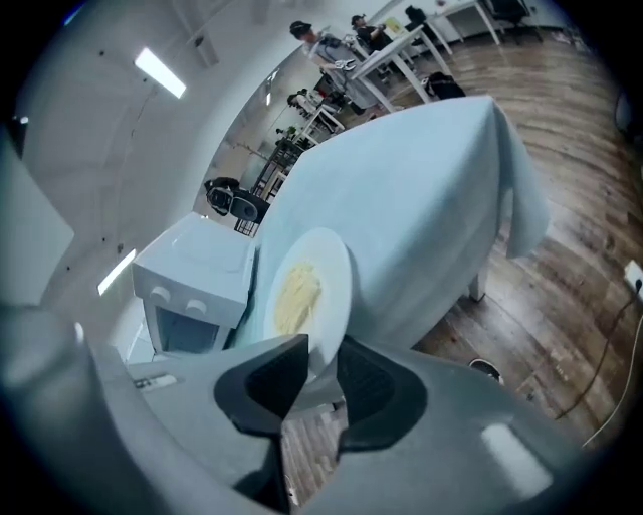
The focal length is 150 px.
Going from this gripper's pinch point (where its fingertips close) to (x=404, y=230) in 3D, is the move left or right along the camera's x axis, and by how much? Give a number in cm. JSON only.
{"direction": "right", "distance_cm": 5.7}

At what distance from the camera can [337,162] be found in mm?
229

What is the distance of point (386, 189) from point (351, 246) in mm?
56

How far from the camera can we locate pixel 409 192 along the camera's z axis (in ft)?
0.30

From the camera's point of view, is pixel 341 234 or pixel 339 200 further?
pixel 339 200

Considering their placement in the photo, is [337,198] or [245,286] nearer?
[337,198]

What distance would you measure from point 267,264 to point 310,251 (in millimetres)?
211

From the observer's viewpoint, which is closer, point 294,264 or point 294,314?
point 294,314

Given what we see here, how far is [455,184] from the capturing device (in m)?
0.07

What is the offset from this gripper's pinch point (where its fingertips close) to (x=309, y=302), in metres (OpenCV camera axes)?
(-0.004, -0.017, 0.015)

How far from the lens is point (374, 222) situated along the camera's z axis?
0.360 ft

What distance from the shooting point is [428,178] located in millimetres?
80

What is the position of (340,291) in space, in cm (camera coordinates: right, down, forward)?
(1.1, 2.1, 9.8)

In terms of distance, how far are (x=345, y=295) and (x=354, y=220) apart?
2.75 inches

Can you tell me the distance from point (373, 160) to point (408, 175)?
0.215 ft

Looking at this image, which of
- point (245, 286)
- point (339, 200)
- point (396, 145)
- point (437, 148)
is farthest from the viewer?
point (245, 286)

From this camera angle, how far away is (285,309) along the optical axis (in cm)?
14.5

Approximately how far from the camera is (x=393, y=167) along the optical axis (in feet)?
0.37

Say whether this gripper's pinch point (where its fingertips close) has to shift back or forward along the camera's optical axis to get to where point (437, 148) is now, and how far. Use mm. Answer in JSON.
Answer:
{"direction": "back", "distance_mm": 27}

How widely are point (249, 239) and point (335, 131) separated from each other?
4.27 m

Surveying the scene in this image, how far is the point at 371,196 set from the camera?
124 millimetres

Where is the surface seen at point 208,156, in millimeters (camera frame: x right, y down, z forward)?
(-2531, -2270, 2501)

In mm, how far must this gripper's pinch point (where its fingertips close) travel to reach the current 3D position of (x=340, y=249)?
63

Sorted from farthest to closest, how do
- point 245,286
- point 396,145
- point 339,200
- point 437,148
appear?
point 245,286 > point 339,200 > point 396,145 > point 437,148

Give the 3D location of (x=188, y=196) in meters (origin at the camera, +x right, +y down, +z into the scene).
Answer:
(-3.154, -1.461, 2.717)

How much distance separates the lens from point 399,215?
0.302 feet

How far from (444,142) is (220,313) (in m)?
0.41
